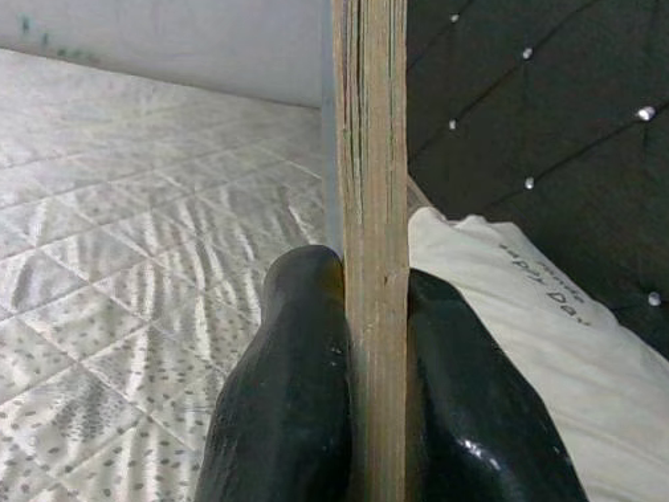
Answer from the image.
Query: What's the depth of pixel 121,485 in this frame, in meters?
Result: About 0.463m
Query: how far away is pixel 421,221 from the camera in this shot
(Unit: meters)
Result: About 0.746m
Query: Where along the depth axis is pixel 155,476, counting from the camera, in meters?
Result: About 0.479m
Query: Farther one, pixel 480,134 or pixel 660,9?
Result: Pixel 480,134
